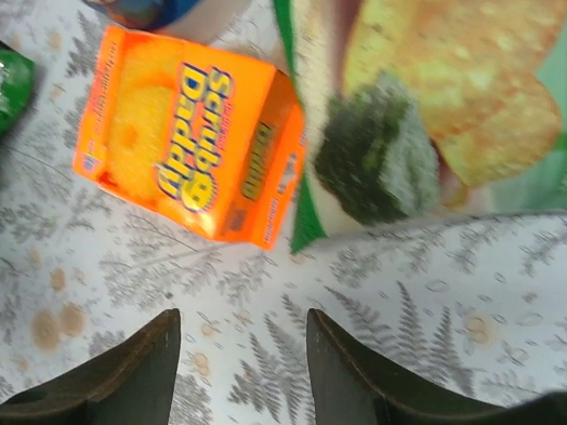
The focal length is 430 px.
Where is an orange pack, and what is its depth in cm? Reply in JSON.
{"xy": [192, 127], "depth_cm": 25.4}
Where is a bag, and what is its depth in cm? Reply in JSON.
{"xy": [448, 107], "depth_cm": 13.9}
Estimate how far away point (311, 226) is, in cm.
19.3
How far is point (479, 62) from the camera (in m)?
0.132
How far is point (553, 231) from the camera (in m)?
0.204
